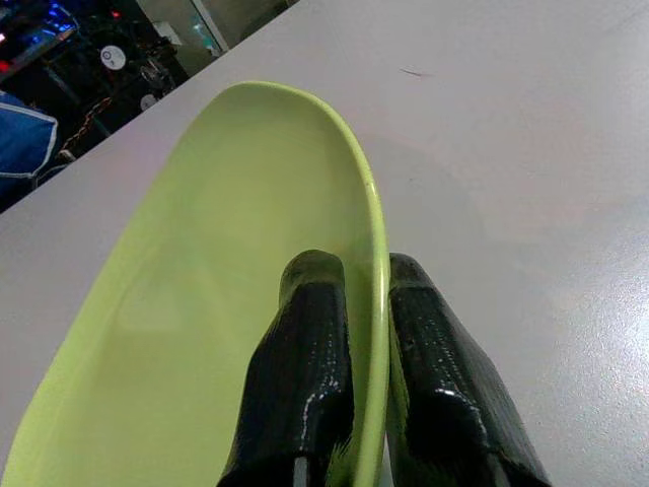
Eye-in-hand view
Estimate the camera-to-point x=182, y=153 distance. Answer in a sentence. The camera sees point x=182, y=153 at a depth of 0.198 metres.
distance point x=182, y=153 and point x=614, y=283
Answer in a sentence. Point x=182, y=153 and point x=614, y=283 sit about 0.183 metres from each other.
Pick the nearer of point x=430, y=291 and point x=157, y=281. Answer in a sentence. When point x=430, y=291 and point x=157, y=281 are compared by distance to the camera, the closer is point x=430, y=291.
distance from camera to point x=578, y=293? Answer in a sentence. In this image, the depth of point x=578, y=293 is roughly 0.131 metres.
